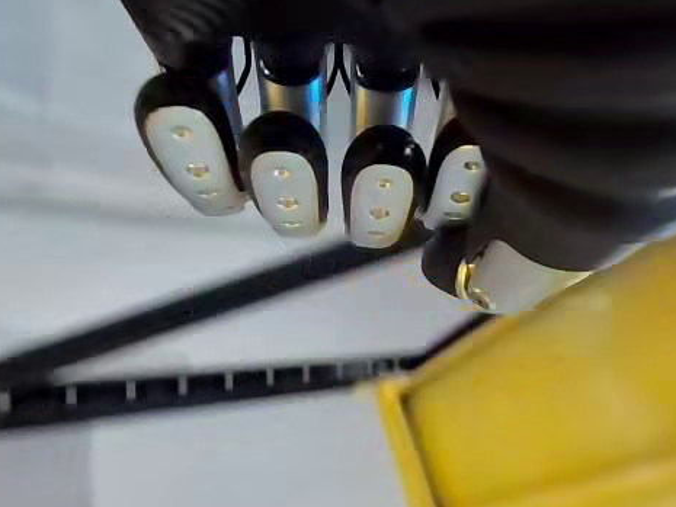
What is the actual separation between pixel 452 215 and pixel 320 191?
35 millimetres

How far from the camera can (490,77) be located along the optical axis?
0.195 ft

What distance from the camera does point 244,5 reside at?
7.6 centimetres

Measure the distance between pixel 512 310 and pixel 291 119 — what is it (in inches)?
2.93

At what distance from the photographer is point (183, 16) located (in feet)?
0.262

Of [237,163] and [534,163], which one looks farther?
[237,163]

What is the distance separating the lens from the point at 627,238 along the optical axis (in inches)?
2.74

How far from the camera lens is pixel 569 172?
64mm

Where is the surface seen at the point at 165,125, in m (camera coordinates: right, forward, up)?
(-0.036, 0.099, 0.027)

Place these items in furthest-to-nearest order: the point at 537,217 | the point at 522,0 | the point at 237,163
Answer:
the point at 237,163
the point at 537,217
the point at 522,0

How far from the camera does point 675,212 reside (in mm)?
66

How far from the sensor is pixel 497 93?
62 millimetres

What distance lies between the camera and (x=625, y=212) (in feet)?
0.216

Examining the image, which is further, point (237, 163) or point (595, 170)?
point (237, 163)

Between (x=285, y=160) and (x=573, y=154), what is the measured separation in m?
0.059

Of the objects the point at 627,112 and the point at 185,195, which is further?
the point at 185,195

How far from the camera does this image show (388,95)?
11.0 cm

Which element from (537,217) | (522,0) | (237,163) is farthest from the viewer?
(237,163)

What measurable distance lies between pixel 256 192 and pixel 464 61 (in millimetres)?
64

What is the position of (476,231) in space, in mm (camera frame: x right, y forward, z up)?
(33, 102, 5)

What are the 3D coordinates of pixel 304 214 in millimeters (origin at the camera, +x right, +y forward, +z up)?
(-9, 118, 10)

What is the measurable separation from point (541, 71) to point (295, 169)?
5.8cm
